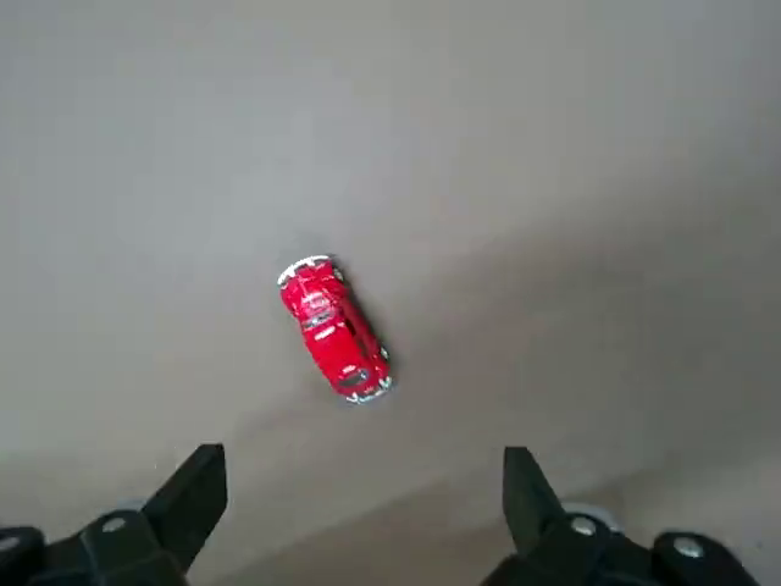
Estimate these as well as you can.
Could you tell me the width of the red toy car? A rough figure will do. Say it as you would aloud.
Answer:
Five centimetres
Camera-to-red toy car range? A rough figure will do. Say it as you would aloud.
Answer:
Thirty-four centimetres
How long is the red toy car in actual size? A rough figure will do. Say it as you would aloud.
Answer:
Twelve centimetres
